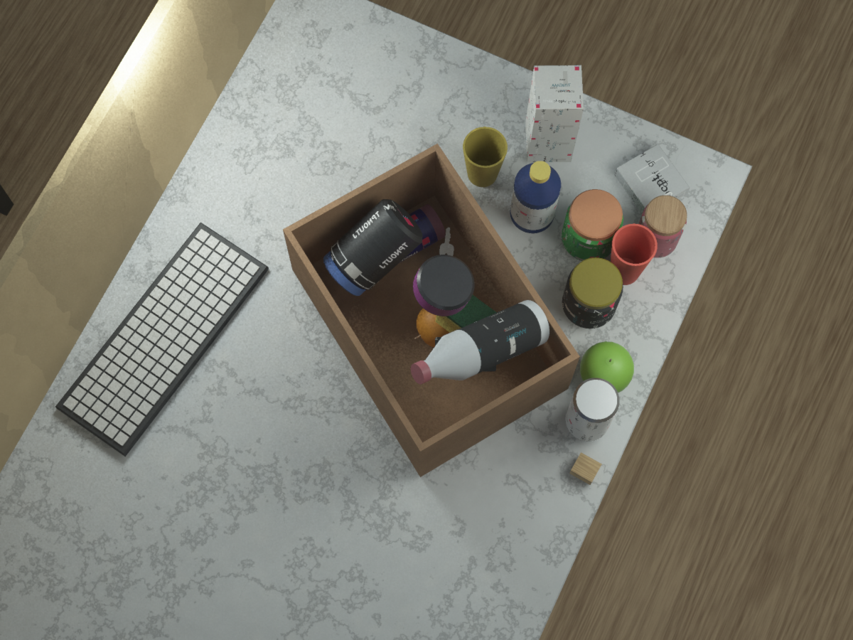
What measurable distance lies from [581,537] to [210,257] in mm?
701

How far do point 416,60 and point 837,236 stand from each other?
128.7 centimetres

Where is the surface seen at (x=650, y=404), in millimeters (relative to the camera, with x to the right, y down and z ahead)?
(476, 179, 3139)

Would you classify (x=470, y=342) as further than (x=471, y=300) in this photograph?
No

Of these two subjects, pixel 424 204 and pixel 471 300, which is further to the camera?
pixel 424 204

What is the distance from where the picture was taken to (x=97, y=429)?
7.173 ft

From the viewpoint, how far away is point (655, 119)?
3.345m

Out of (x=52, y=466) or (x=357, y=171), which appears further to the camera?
(x=357, y=171)

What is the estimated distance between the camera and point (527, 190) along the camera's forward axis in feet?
7.162

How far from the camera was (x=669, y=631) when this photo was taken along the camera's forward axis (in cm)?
299.3

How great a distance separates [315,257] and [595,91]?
1303 millimetres

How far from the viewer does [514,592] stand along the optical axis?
2.129 metres

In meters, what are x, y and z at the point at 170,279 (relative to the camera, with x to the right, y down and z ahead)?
(-0.391, -0.062, 2.259)

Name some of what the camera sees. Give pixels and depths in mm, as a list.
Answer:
- box (650, 178): 2300 mm

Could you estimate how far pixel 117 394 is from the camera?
7.228 feet

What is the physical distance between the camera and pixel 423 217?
88.30 inches

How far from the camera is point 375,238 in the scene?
2135mm

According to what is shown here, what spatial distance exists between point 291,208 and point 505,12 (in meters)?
1.299
